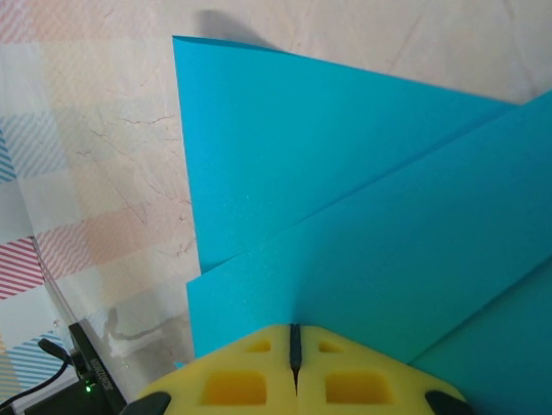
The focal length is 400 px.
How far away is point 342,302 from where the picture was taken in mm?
77

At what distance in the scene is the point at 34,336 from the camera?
0.644 metres

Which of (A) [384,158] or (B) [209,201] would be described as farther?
(B) [209,201]

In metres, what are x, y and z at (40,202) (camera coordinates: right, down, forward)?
(-0.228, -0.005, 0.396)

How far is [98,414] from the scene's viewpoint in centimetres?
36.5

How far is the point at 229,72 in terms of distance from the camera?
80mm

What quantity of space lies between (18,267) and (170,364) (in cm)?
51.3

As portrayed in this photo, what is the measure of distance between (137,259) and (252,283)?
4.11 inches

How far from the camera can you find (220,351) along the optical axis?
7.7 centimetres

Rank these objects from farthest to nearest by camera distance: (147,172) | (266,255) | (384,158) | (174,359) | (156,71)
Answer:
(174,359) → (147,172) → (156,71) → (266,255) → (384,158)

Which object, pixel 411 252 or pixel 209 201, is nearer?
pixel 411 252

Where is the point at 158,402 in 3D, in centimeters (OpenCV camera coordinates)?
(-1.8, 2.9, 6.2)

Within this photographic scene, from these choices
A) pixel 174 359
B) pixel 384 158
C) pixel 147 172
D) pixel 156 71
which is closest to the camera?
pixel 384 158

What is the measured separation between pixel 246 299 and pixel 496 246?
6.8 cm

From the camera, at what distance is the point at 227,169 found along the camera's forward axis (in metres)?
0.092

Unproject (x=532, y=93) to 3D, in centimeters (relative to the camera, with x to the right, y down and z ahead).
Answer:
(2.8, -1.3, 4.3)

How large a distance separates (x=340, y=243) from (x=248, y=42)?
0.140ft

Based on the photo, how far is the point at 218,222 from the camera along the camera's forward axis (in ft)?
0.339

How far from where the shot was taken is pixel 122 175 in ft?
0.546

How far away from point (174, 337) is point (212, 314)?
6.5cm

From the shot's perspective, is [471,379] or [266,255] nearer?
[471,379]

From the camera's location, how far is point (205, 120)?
0.301ft

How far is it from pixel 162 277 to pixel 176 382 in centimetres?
10.2
